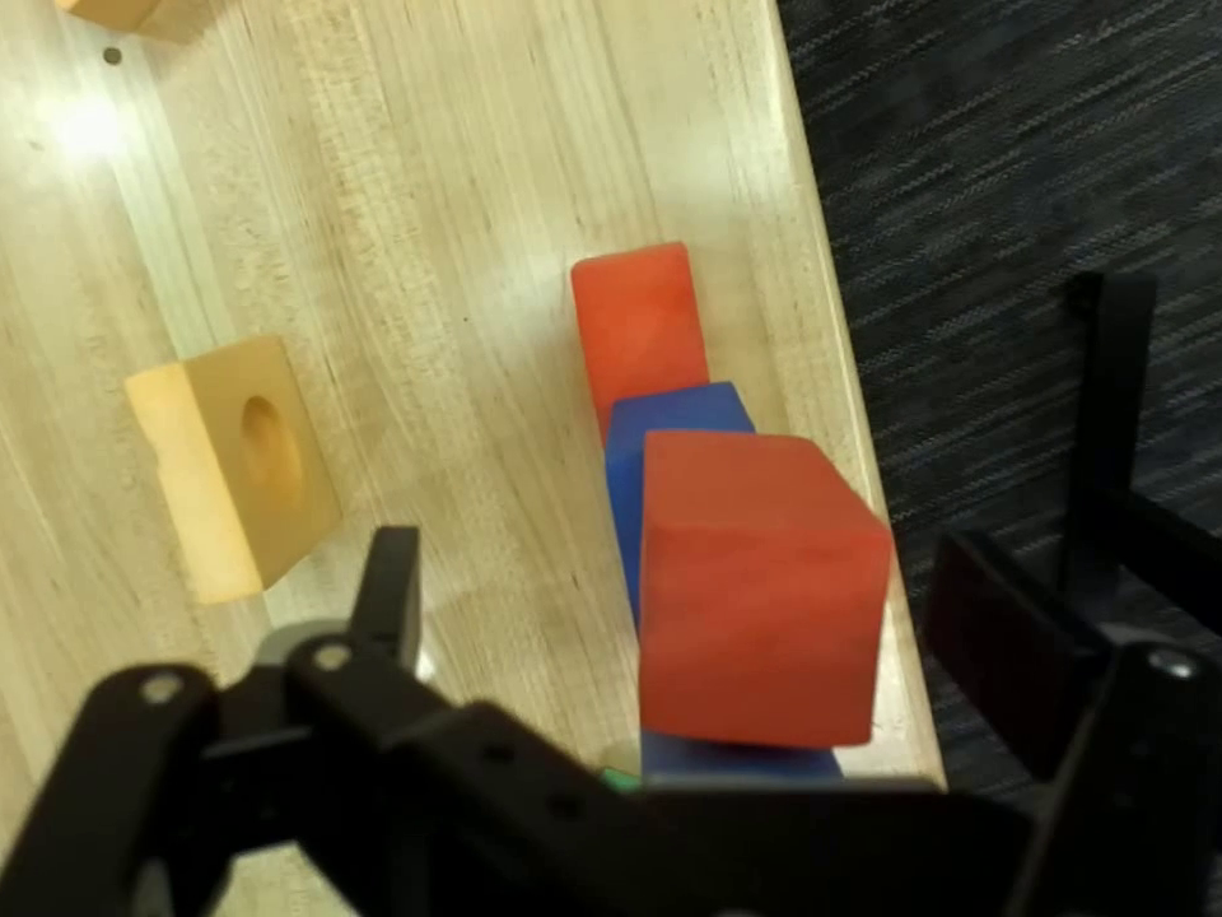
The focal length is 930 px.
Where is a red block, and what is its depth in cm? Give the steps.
Location: (766, 545)
Edge pixels: (641, 584), (885, 594)
Span in the image = √((885 − 641)² + (594 − 584)²) = 244 px
Real span ≈ 3.8 cm
Depth = focal length × real span / span in the image = 930 × 3.8 / 244 = 14.5 cm
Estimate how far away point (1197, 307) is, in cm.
118.9
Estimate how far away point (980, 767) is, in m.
1.410
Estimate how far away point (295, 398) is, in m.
0.343
